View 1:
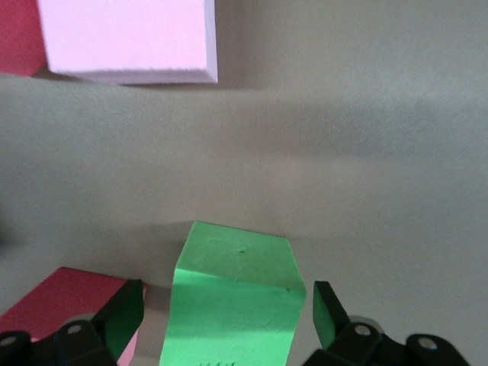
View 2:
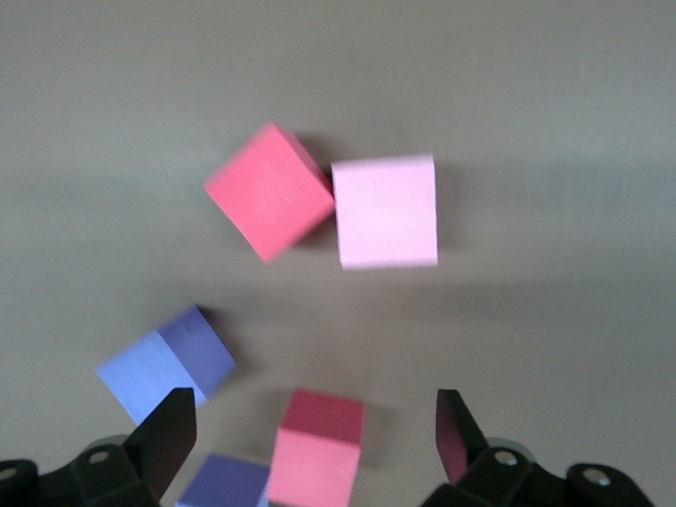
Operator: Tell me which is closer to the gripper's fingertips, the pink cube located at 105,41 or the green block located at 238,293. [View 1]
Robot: the green block
